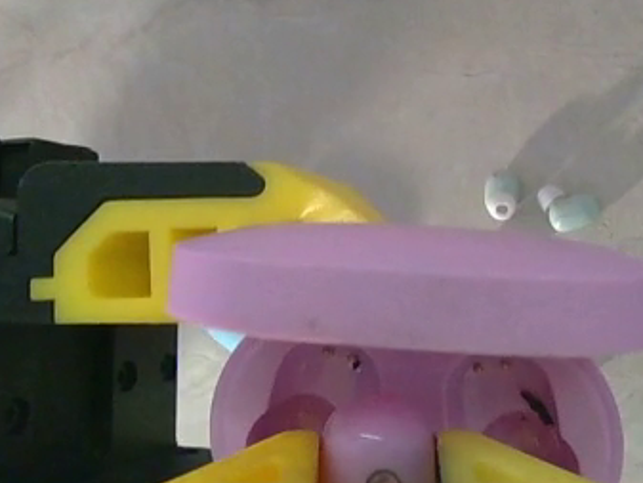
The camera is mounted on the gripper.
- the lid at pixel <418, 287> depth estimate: 0.072 meters.
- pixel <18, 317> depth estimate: 0.122 meters.
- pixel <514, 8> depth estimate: 0.351 meters.
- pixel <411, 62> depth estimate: 0.375 meters.
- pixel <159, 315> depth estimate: 0.119 meters.
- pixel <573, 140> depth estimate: 0.334 meters.
